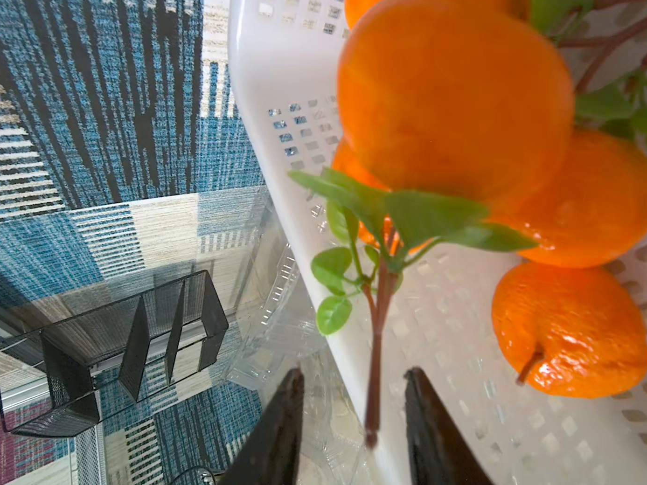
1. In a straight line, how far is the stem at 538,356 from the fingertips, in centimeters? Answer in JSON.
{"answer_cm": 8.2}
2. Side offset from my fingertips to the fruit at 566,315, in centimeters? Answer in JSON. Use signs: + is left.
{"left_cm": -8.1}
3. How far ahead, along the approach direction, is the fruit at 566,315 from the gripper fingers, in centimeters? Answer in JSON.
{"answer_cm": 2.9}
